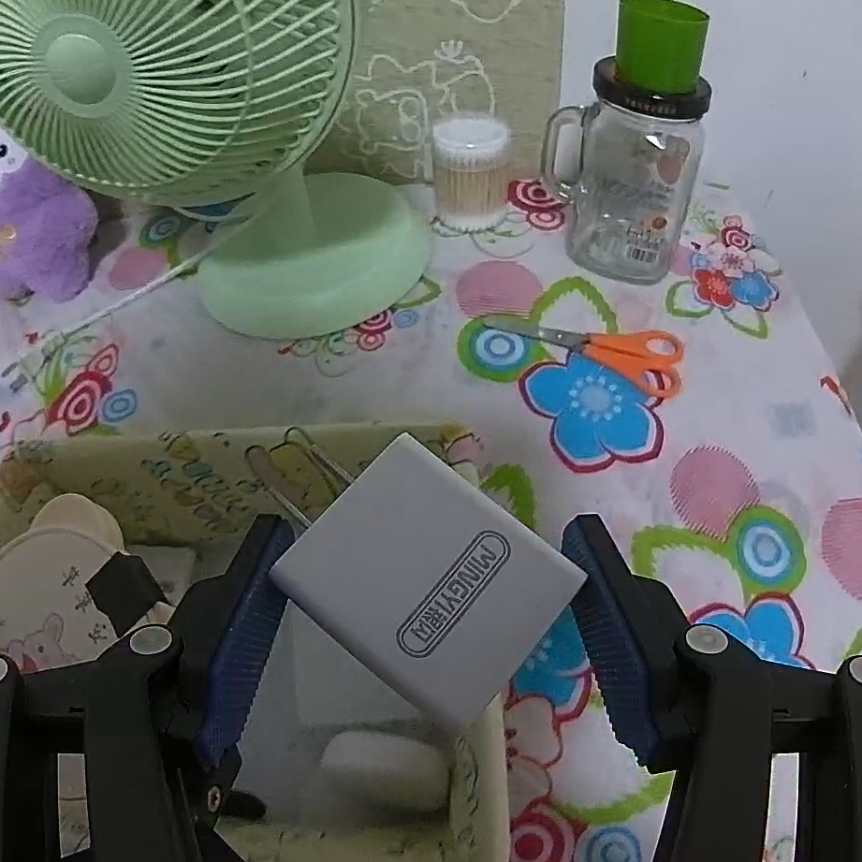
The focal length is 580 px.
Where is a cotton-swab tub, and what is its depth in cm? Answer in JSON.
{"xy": [470, 171], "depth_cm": 38.1}
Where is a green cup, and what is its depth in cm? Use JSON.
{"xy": [662, 46], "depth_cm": 25.4}
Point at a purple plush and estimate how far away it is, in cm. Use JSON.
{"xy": [21, 207], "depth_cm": 35.0}
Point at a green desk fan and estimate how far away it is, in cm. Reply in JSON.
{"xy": [171, 50], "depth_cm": 17.5}
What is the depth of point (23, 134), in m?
0.228
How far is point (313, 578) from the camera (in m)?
0.096
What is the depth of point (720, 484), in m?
0.278
